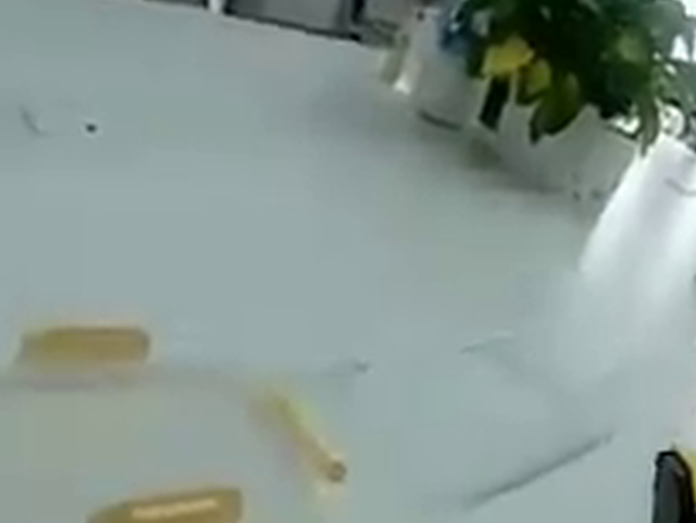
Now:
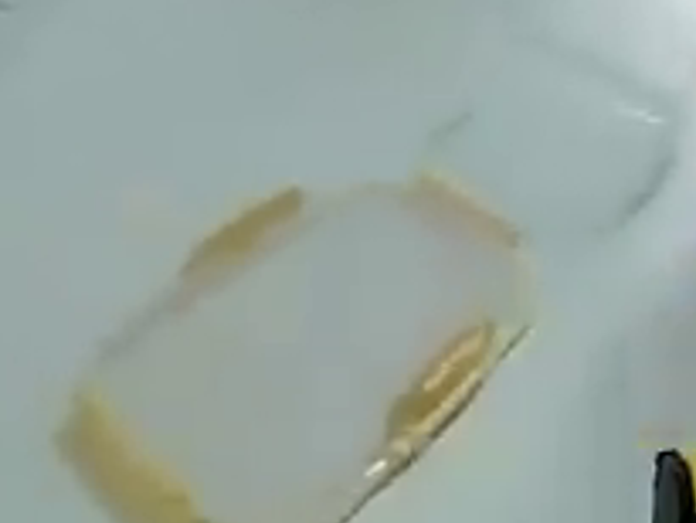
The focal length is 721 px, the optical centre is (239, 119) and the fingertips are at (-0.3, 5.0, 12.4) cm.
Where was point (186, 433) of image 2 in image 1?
out of view
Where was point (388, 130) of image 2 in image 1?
[279, 348]
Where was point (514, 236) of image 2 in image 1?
[335, 471]
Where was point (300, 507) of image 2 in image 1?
out of view
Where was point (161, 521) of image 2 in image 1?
out of view
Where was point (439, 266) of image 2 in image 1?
[241, 451]
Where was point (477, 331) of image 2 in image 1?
[219, 494]
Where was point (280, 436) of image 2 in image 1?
[13, 503]
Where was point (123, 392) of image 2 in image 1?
out of view
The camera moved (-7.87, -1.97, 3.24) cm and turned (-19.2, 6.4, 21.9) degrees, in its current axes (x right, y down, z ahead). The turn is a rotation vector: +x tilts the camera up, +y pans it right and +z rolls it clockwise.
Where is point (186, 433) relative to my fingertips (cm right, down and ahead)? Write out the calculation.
Match in image 1: out of view, so can't triangulate
Depth: about 22.8 cm
Right of the camera: about -1.8 cm
Down from the camera: about 10.6 cm
Offset = (right, down, depth) - fingertips = (-1.8, 10.6, 22.8) - (-0.3, 5.0, 12.4) = (-1.5, 5.6, 10.4) cm
Would the fingertips close on that exact spot? no
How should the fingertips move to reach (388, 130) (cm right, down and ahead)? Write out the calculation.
Match in image 1: (279, 348)
Lens distortion: small
Without the rotation = (279, 348) rotated by (19.2, -6.4, -21.9) degrees = (234, 89)
Shift in x = 234 - 388 = -154 px
Pixels from centre = 234 - 239 = -5 px
Depth = (focal length * move right - pixels from centre * move ahead) / shift = (721 * (-7.87) - (-5) * 3.24) / (-154) = (-5674.27 - (-16.2)) / (-154) = -5658.07 / (-154) = 36.7 cm
Right of the camera = (x - centre x) * depth / focal length = (388 - 239) * 36.7 / 721 = 7.6 cm
Down from the camera = (y - centre y) * depth / focal length = (130 - 119) * 36.7 / 721 = 0.6 cm
Offset = (right, down, depth) - fingertips = (7.6, 0.6, 36.7) - (-0.3, 5.0, 12.4) = (7.9, -4.4, 24.3) cm
Would the fingertips close on that exact spot? no
